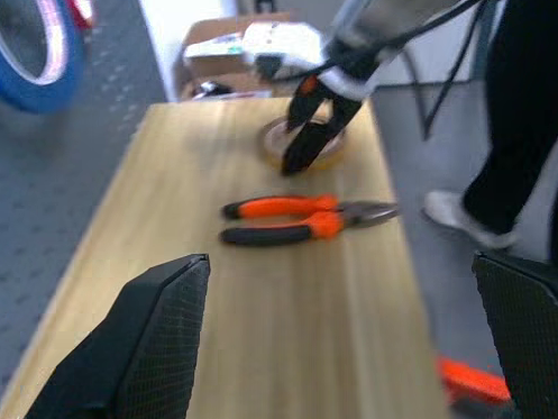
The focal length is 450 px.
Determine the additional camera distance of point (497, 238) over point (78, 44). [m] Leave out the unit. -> 0.899
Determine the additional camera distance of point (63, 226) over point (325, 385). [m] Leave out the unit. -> 0.102
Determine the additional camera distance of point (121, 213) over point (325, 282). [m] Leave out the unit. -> 0.090
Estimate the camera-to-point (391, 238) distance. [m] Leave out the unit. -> 0.376
